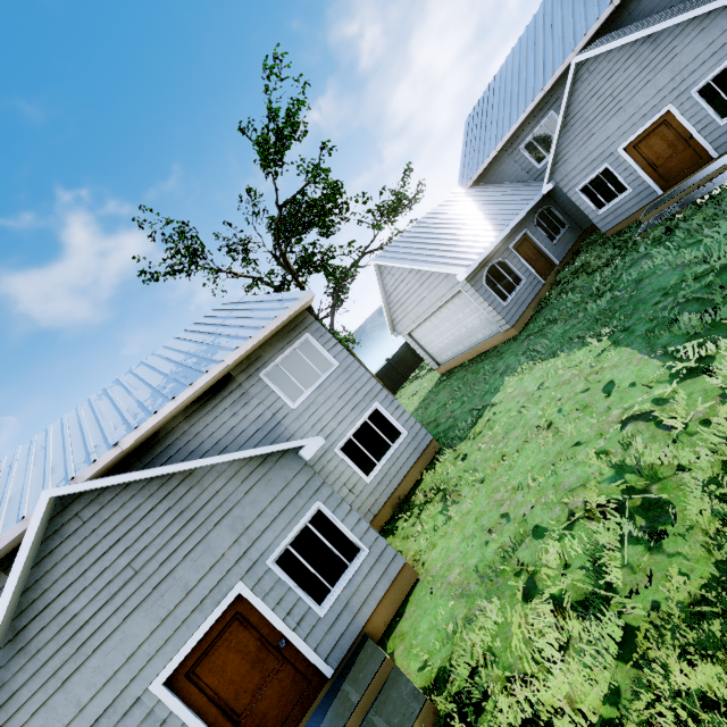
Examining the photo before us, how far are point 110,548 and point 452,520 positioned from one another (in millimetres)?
6297

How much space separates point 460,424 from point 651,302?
5.99 m

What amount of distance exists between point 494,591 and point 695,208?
11.7 metres

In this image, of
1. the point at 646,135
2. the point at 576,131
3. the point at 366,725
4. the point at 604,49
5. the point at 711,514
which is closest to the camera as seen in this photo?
the point at 711,514

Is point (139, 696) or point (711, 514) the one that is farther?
point (139, 696)

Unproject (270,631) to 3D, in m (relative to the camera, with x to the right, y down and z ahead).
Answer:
(-1.55, 4.49, 6.10)

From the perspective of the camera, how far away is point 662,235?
10836mm

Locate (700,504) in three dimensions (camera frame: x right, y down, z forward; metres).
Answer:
(3.98, 1.67, 4.30)

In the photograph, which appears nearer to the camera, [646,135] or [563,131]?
[646,135]

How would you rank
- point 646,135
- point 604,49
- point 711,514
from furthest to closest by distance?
1. point 646,135
2. point 604,49
3. point 711,514

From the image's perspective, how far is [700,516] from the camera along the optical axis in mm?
4184

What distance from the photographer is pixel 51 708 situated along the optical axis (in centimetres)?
498

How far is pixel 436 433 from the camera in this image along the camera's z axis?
13.0 meters

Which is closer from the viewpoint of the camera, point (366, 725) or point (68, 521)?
point (366, 725)

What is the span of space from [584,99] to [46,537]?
60.3 ft

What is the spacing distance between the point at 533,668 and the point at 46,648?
21.5ft

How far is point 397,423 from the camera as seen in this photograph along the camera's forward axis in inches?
443

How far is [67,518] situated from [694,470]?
9053 millimetres

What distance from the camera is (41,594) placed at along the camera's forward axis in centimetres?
529

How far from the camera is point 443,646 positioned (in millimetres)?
5488

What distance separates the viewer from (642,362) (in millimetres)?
7043

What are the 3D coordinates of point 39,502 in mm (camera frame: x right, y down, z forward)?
(-4771, 2047, 5348)

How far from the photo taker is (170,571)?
19.3ft
